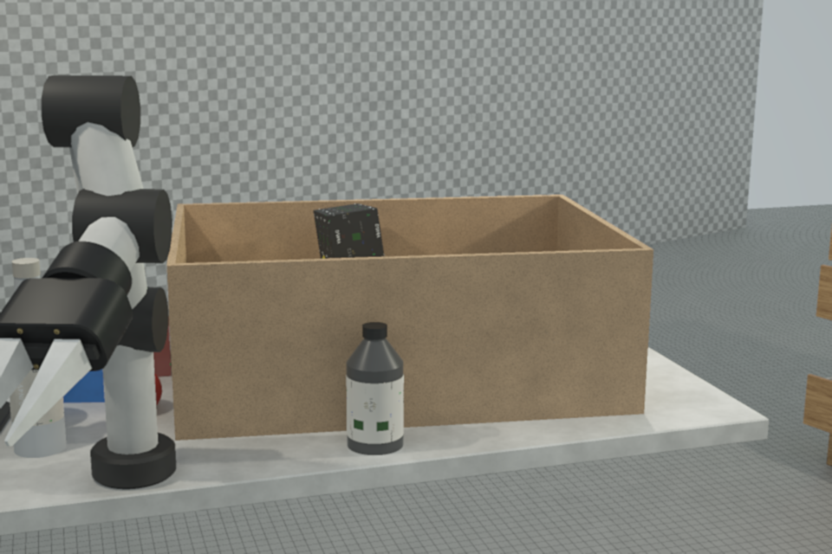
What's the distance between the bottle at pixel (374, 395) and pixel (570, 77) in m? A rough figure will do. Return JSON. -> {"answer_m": 4.4}
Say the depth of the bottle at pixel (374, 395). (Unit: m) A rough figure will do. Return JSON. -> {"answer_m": 1.4}
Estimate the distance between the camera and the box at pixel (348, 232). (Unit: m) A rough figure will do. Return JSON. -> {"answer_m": 1.5}
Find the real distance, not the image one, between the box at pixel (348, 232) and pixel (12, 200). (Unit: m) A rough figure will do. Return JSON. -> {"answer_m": 2.9}
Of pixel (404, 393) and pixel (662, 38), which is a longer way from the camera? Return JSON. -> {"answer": "pixel (662, 38)"}
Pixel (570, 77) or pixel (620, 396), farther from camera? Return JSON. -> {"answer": "pixel (570, 77)"}
